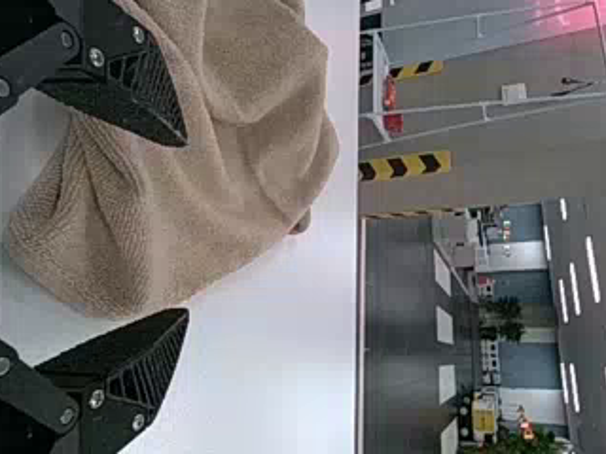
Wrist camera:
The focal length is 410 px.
camera-to-point at <445, 84> distance: 7.7 ft
additional distance the point at <409, 131> beyond the point at <343, 127>: 5.5 ft
closest between the point at <165, 226> and the point at <483, 72>: The point at <165, 226>
camera-to-point at <593, 173> distance: 7.2 ft
